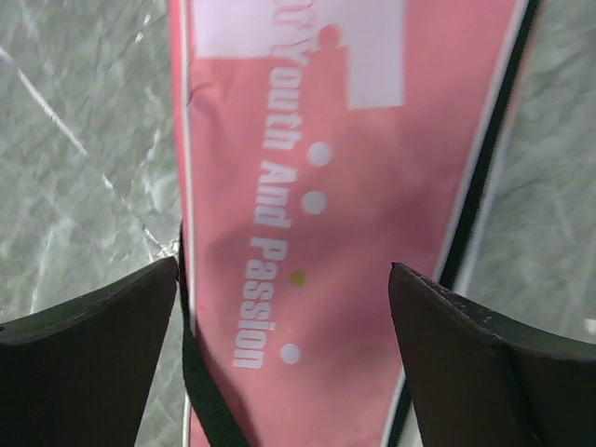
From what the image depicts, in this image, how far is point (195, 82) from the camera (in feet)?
0.586

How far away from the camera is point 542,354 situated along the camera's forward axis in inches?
2.41

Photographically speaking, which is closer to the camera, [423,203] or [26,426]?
[26,426]

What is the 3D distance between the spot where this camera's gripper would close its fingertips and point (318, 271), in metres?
0.037

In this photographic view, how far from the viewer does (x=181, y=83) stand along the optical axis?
17.8cm

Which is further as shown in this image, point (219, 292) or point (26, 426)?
point (219, 292)

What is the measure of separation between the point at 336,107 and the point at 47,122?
0.171 m

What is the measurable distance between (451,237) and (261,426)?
0.133m

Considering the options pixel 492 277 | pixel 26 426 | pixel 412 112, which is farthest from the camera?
pixel 492 277

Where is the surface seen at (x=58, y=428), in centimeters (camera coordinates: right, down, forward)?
(-5.1, 4.3, 7.7)

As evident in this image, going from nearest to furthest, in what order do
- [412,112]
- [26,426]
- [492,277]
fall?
[26,426], [412,112], [492,277]

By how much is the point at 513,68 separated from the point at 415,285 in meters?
0.123

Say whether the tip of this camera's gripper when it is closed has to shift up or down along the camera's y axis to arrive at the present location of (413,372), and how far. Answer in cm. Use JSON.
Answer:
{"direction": "down", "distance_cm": 2.8}

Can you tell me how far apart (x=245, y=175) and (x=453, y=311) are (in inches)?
4.69

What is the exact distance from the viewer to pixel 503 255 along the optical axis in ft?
0.670

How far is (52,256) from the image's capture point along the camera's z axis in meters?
0.223

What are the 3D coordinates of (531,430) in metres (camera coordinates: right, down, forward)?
(0.040, 0.035, 0.061)

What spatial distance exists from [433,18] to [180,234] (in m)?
0.160

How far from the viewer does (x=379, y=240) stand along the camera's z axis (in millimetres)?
176

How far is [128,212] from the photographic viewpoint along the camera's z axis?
21.6 centimetres

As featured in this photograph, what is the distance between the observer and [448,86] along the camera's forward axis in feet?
0.536

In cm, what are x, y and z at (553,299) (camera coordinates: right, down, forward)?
(14.6, 4.2, 20.5)

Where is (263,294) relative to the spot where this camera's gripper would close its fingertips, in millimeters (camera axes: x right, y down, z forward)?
(-11, 17, 33)

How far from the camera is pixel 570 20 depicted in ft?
0.616

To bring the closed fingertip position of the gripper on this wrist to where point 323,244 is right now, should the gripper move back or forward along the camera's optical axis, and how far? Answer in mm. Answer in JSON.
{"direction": "forward", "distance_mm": 32}

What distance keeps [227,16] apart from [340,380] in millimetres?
186

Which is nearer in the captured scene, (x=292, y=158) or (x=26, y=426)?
(x=26, y=426)
